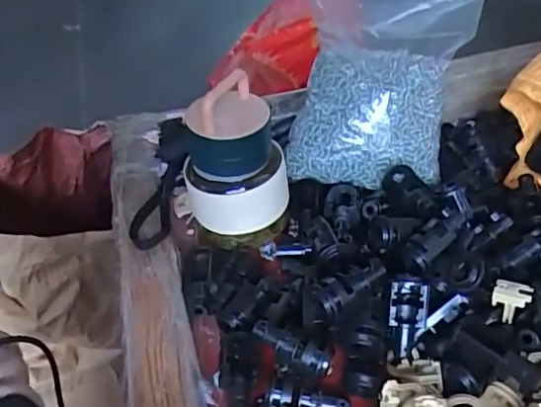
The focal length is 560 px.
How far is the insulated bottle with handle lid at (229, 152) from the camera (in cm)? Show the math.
Edges: (224, 77), (258, 231)
True span ≈ 11.7 cm
Span in pixels = √((258 − 224)² + (231 − 77)²) = 158 px
Distance = focal length × true span / span in pixels = 560 × 11.7 / 158 = 41.5 cm
